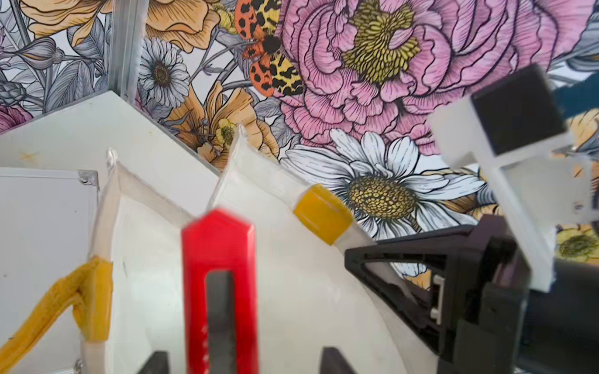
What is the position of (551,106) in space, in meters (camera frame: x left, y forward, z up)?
(-0.106, 0.151, 0.032)

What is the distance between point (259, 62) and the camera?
486 millimetres

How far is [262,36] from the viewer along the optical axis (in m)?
0.465

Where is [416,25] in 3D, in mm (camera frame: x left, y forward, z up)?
(-141, 412, 189)

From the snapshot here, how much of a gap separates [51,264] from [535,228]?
28.8 centimetres

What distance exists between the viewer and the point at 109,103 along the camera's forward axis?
516 mm

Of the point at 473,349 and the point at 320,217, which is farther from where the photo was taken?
the point at 320,217

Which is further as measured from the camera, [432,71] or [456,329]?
[432,71]

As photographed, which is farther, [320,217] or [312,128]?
[312,128]

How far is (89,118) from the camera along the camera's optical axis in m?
0.470

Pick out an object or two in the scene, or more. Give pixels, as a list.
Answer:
- red art knife (221,311)
- white pouch (304,283)

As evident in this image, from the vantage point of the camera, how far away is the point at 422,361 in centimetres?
20.6

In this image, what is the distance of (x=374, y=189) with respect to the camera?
54.4 centimetres

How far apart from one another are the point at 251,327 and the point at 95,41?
58.6 centimetres

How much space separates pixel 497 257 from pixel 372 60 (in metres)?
0.334

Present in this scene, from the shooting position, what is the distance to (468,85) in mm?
432

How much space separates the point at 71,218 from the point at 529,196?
0.293 m

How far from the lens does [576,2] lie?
37.3cm
